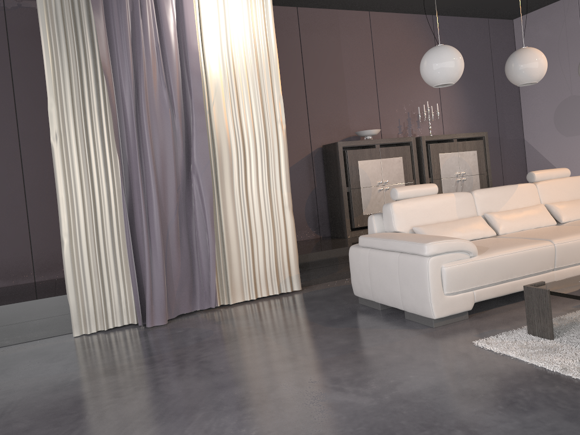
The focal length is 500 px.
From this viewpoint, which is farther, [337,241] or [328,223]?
[328,223]

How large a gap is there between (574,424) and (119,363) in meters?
2.39

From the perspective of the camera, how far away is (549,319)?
8.61ft

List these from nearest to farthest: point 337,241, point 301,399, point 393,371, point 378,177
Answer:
1. point 301,399
2. point 393,371
3. point 337,241
4. point 378,177

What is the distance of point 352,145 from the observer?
565cm

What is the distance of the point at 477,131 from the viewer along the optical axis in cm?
693

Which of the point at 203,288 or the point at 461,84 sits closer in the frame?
the point at 203,288

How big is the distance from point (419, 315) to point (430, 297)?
21 centimetres

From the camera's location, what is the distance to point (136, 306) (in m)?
3.80

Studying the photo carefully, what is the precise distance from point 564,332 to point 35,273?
4.30m

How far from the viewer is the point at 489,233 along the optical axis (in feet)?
12.6

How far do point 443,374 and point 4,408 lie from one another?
2.16 m

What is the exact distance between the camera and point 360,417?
203cm

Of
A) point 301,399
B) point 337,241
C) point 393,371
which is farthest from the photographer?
point 337,241

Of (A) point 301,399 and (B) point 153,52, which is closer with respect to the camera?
(A) point 301,399

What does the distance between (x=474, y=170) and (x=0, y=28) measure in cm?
542

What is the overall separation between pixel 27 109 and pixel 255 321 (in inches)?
116

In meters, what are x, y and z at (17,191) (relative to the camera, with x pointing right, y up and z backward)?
(-2.50, 0.01, -4.60)

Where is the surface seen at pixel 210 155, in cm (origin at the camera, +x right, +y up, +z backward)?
(-66, 31, -416)

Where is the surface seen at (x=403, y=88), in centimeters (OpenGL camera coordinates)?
(146, 133, -643)

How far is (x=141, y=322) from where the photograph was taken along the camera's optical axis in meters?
3.80

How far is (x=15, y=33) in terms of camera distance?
15.2ft

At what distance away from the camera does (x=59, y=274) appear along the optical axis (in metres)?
4.73
